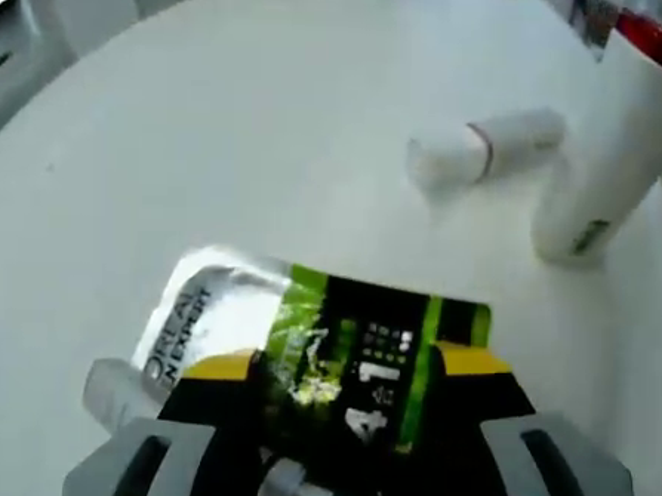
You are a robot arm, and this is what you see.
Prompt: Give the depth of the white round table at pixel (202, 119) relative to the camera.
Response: about 9in

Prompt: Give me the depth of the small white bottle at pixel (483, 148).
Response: about 6in

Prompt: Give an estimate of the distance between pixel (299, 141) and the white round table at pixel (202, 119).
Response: about 4in

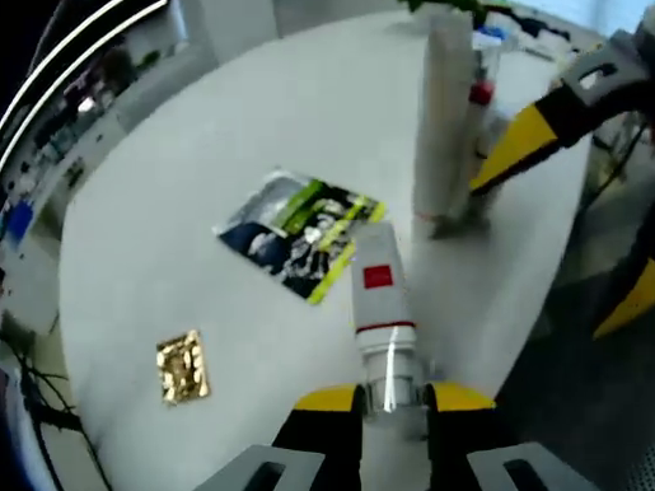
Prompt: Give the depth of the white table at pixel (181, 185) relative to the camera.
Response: about 15in

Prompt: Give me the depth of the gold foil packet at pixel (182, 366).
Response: about 8in

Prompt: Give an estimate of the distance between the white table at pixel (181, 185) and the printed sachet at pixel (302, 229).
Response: about 10in

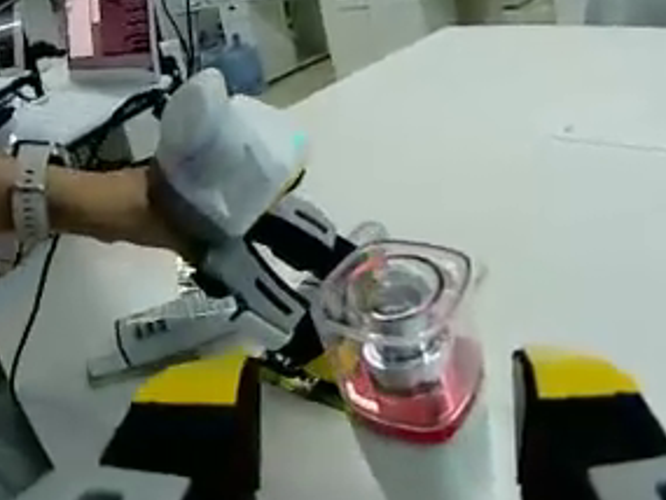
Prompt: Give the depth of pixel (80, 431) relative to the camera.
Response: about 12in

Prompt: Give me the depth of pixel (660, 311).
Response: about 11in

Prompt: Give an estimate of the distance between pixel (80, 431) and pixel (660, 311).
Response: about 16in

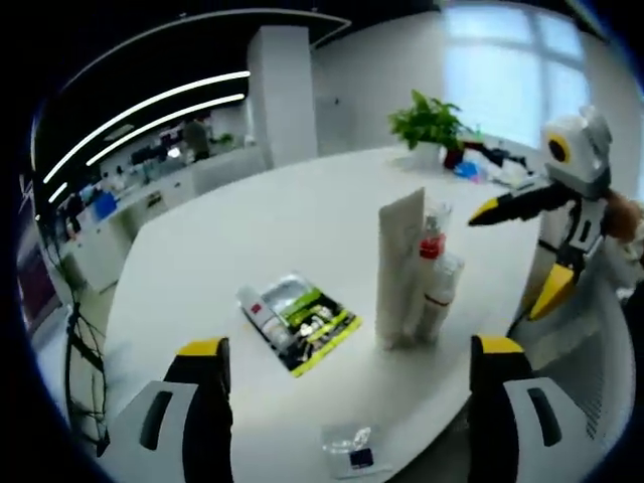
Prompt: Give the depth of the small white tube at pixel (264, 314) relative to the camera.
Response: about 10in

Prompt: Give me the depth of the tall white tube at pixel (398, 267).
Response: about 6in

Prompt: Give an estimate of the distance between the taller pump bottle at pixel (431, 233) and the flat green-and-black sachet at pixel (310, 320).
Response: about 8in

